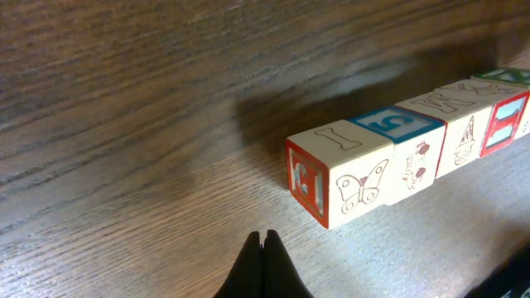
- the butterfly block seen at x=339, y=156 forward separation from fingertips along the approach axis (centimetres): 1.4
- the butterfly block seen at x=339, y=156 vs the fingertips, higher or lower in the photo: higher
